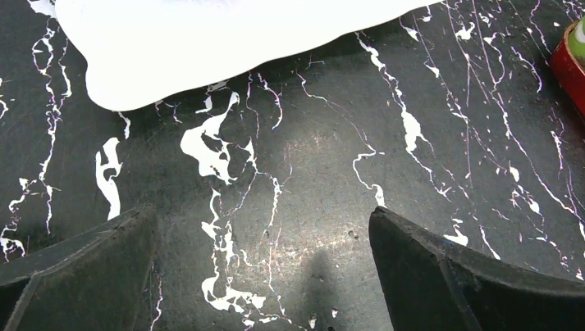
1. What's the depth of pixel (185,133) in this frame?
7.7 inches
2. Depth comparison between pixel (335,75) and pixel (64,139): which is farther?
pixel (335,75)
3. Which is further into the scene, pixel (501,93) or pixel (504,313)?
pixel (501,93)
